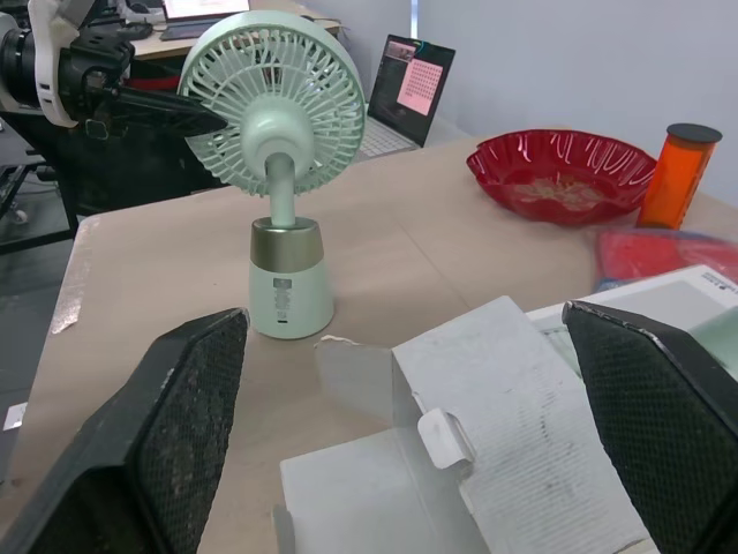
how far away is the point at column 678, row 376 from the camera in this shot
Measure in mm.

About 65 mm from the camera.

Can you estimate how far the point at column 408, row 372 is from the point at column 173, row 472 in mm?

Around 207 mm, point to point.

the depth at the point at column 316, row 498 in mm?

About 289 mm from the camera.

